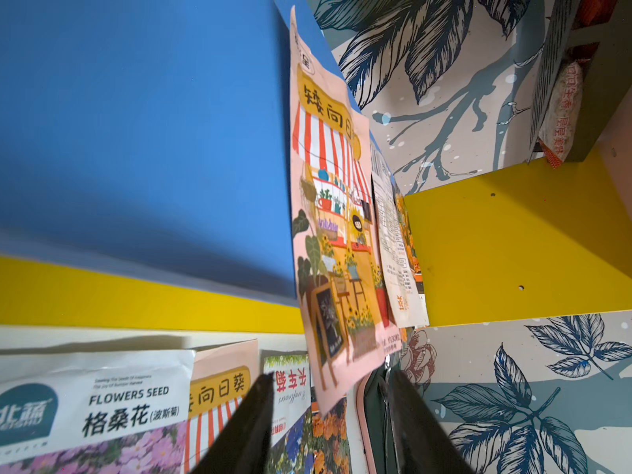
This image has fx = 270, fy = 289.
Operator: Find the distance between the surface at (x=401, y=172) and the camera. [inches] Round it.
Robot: The surface at (x=401, y=172) sits about 26in away.
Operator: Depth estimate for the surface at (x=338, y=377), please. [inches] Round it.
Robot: It's about 5in away.
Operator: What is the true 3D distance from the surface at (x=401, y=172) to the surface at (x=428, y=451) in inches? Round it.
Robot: 26in
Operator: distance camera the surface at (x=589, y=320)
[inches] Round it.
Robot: Roughly 23in from the viewpoint.
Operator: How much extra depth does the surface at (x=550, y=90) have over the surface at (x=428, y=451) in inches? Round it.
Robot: 7in.
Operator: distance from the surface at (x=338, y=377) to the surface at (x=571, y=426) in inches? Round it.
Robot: They're about 30in apart.
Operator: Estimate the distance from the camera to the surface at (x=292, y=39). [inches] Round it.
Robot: Roughly 5in from the viewpoint.
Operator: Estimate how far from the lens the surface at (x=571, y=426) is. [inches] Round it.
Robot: About 22in from the camera.
